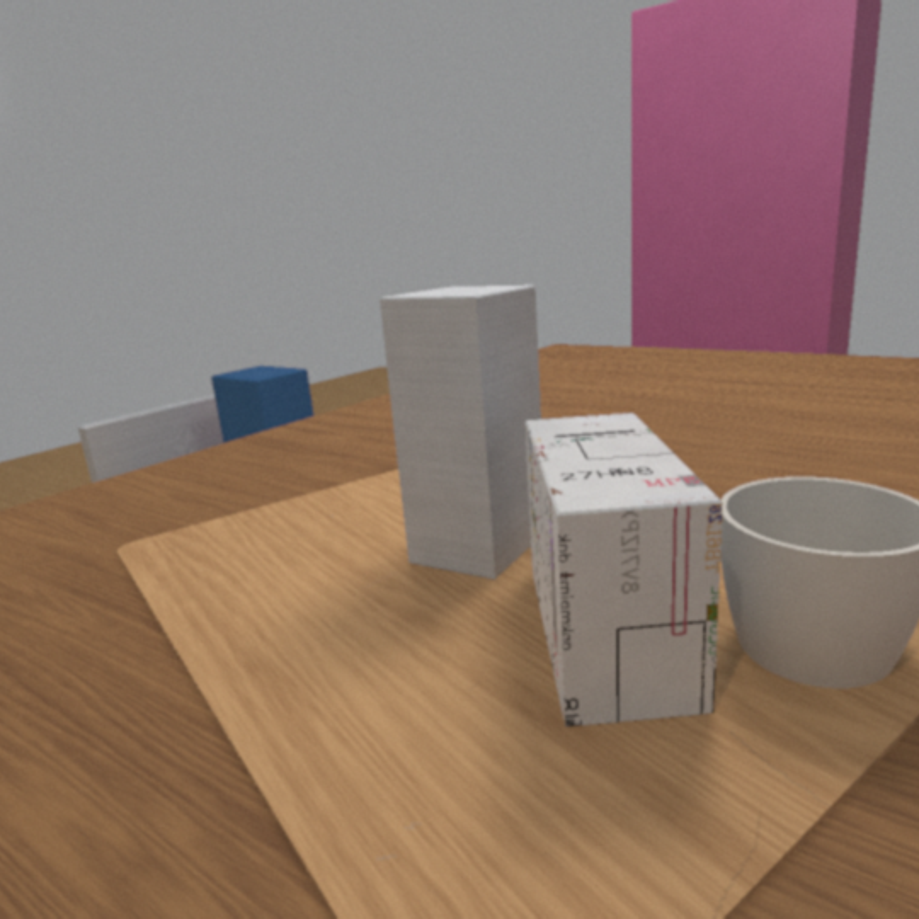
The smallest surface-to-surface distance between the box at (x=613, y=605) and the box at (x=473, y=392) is 14 mm.
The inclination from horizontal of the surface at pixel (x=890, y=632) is 80°.
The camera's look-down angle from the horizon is 17°.
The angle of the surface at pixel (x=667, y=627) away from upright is 0°.
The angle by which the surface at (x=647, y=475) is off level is 0°.
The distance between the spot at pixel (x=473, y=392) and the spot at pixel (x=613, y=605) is 127 mm.
